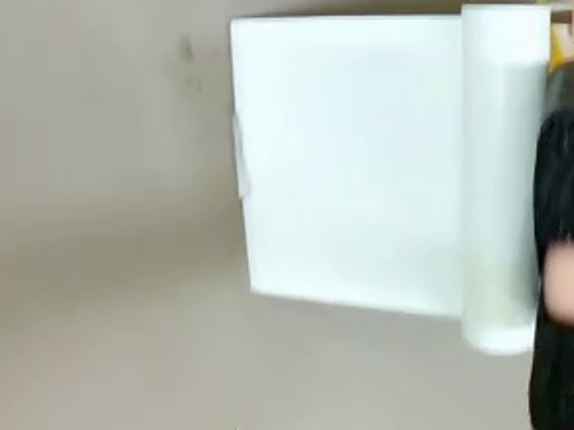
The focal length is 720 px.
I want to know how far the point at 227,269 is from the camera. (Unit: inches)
10.7 inches.
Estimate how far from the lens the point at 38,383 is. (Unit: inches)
10.2 inches.
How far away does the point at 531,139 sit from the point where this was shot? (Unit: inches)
7.6 inches.
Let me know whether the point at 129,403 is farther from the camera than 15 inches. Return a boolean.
False
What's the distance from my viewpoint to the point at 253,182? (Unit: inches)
10.3 inches.
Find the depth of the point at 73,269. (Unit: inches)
9.9 inches.
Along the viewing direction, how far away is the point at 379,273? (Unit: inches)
9.6 inches.
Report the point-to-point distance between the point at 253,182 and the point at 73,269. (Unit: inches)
2.9 inches.
